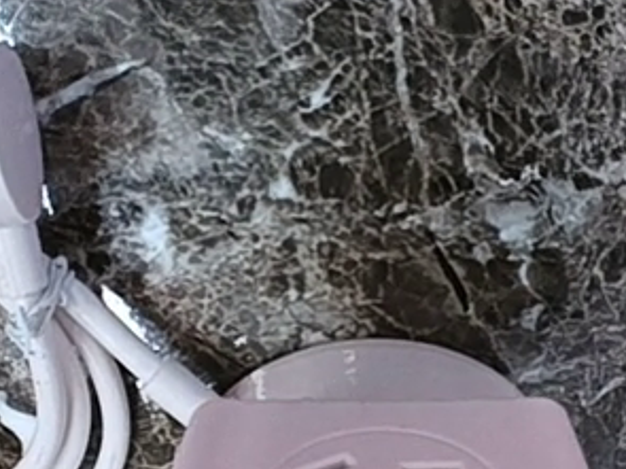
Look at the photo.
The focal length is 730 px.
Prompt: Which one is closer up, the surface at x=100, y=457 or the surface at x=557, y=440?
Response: The surface at x=557, y=440

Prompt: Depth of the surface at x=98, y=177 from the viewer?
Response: ~15.7 cm

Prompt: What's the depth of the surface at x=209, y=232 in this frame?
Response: ~16.1 cm

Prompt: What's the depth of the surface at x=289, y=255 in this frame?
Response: ~16.2 cm

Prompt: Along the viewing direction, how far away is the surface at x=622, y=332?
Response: ~16.7 cm

